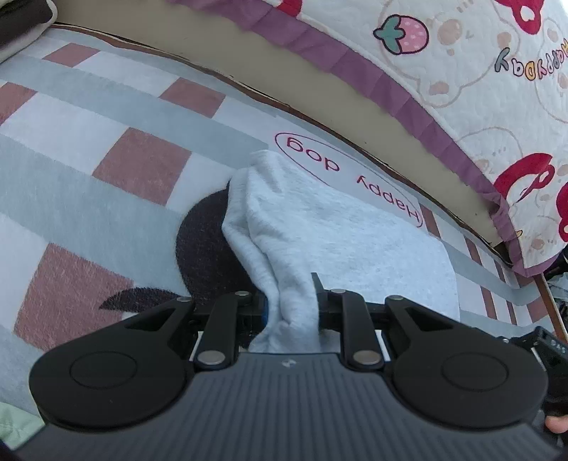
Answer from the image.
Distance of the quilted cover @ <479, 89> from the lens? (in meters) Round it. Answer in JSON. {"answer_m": 0.32}
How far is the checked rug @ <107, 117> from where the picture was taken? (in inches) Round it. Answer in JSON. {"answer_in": 8}
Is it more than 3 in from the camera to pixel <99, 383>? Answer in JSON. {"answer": false}
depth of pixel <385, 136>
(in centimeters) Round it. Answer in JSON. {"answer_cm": 42}
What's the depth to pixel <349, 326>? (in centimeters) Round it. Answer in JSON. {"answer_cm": 8}
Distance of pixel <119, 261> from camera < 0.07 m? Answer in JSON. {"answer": false}
